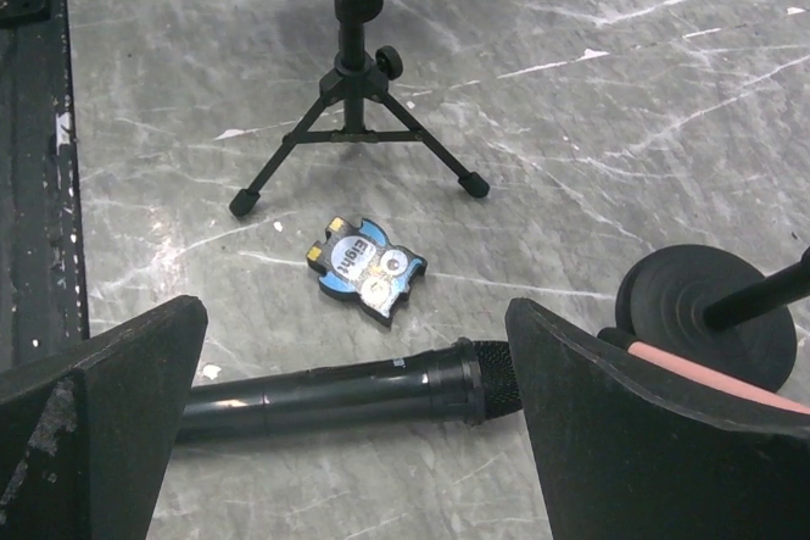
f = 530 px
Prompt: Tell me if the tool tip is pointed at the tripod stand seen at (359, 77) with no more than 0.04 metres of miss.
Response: No

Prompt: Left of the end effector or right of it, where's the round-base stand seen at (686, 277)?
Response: Going by the photo, right.

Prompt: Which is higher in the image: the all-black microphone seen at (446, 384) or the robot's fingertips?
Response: In the image, the robot's fingertips appear higher than the all-black microphone seen at (446, 384).

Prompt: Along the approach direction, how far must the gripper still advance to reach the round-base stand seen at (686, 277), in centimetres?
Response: About 13 centimetres, forward only.

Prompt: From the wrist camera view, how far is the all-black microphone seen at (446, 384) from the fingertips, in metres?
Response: About 0.16 metres.

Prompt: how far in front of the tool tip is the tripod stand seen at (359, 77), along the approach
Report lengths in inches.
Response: 8 inches.

